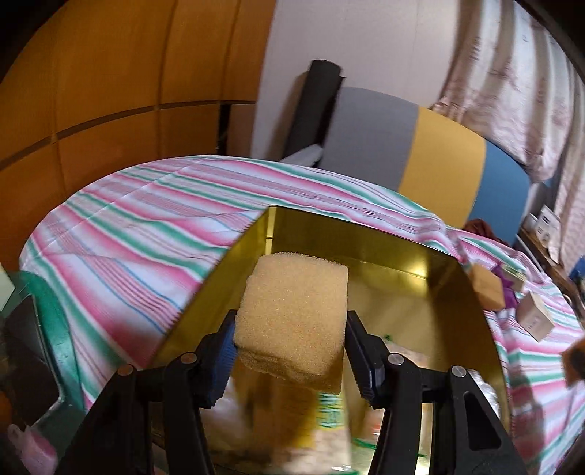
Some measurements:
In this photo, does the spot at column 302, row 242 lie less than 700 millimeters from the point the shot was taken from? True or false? true
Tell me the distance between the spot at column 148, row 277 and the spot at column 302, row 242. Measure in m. 0.196 meters
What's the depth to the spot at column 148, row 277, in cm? 20.3 centimeters
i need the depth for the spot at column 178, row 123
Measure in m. 0.660 meters
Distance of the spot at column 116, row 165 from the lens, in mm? 481 millimeters
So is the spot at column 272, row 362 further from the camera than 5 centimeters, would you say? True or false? true
